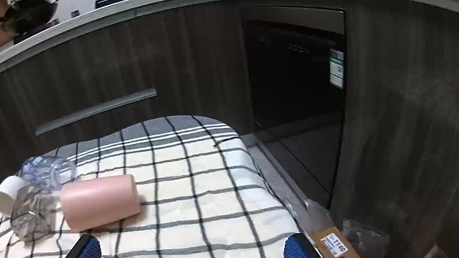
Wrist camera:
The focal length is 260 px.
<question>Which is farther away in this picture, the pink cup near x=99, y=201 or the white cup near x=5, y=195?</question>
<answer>the white cup</answer>
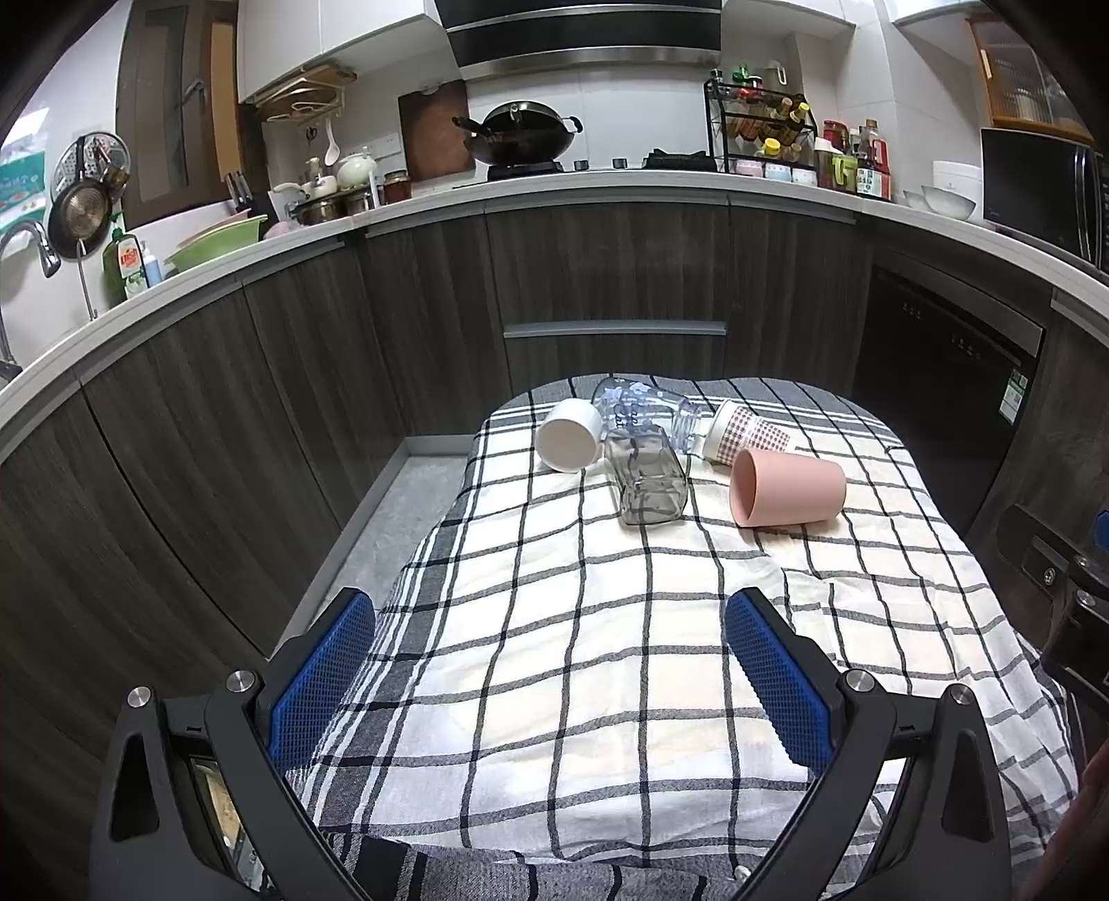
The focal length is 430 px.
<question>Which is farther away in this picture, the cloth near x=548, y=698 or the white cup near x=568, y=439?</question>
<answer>the white cup</answer>
